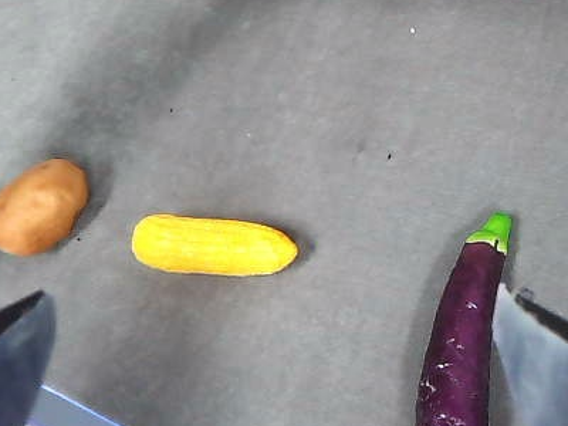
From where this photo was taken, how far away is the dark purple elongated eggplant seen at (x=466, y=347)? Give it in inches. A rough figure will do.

Looks like 15 inches.

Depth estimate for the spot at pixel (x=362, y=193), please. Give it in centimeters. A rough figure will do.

It's roughly 48 centimeters from the lens.

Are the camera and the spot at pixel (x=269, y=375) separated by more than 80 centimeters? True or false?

false

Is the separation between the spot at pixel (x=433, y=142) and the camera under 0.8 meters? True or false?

true

